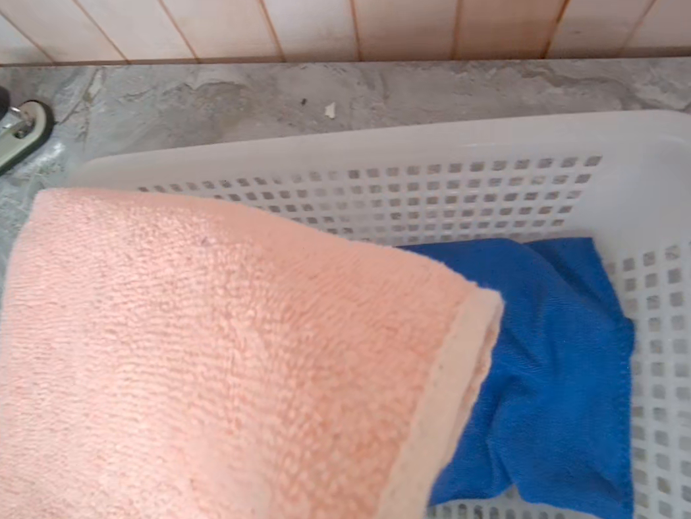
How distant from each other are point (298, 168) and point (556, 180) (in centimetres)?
13.5

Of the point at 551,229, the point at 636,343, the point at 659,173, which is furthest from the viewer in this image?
the point at 551,229

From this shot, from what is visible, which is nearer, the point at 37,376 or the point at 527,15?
the point at 37,376

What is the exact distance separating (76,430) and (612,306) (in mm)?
265

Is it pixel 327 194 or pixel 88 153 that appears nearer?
pixel 327 194

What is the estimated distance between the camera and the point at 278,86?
0.35m

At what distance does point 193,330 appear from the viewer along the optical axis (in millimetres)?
128

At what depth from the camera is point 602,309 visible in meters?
0.25

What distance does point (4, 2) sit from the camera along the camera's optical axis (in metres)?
0.34

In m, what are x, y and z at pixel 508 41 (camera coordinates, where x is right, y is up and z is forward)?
(0.110, 0.138, 0.326)

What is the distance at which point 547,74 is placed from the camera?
31.9 cm

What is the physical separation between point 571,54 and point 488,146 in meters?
0.17

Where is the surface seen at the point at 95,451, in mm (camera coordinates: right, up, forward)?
(-95, -68, 155)

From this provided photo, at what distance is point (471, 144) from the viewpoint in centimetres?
21.7

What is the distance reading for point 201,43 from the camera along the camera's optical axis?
1.184ft

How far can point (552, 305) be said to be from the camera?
25.9cm

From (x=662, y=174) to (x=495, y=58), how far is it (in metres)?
0.16

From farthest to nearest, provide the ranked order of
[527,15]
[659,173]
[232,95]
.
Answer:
[232,95], [527,15], [659,173]

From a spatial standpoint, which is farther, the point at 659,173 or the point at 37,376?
the point at 659,173

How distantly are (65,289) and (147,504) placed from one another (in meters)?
0.08

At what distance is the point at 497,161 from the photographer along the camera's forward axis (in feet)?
0.77

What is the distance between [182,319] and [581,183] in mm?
210

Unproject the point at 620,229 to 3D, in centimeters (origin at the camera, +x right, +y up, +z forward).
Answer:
(14.2, 1.4, 24.4)
